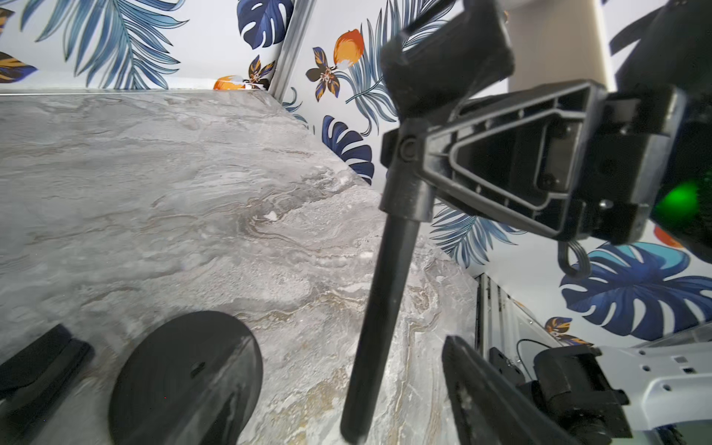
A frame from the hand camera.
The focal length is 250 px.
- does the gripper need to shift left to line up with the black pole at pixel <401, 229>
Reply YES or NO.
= NO
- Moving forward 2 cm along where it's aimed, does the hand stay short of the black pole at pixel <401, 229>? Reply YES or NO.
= YES
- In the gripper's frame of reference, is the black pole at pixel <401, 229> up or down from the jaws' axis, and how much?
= up: 3.2 cm
